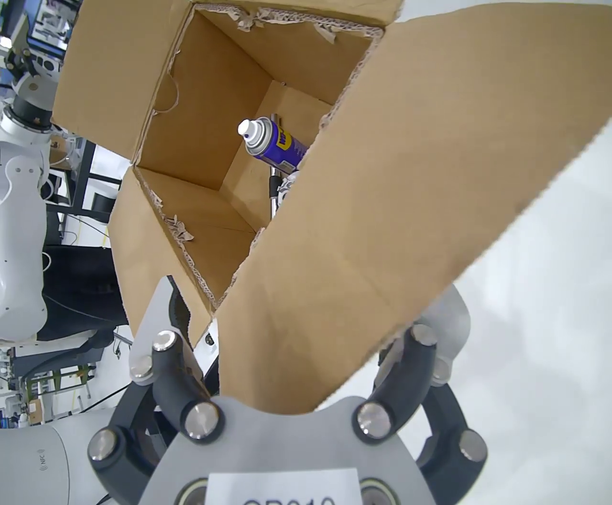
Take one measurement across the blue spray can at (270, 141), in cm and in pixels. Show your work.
True size ≈ 4.3 cm
Endpoints: (261, 160), (279, 126)
Size in pixels = sqrt((279 - 261)^2 + (160 - 126)^2) = 38 px
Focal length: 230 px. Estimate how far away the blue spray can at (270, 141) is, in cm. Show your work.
Distance = focal length * true size / size in pixels = 230 * 4.3 / 38 = 26.0 cm
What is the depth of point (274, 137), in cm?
25.8
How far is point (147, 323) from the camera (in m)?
0.091
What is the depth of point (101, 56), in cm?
27.1
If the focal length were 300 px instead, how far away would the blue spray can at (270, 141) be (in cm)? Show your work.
Distance = focal length * true size / size in pixels = 300 * 4.3 / 38 = 33.9 cm
